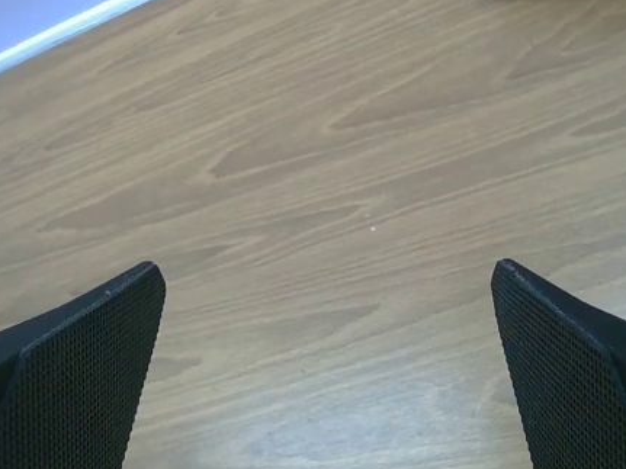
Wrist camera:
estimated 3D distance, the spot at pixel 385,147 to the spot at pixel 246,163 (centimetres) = 11.7
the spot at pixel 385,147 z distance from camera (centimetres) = 40.3
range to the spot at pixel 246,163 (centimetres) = 45.5
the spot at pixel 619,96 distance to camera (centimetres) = 33.9
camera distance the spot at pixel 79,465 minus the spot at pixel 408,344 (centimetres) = -23.8
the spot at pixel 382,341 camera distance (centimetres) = 35.5
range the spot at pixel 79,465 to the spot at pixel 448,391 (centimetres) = 25.4
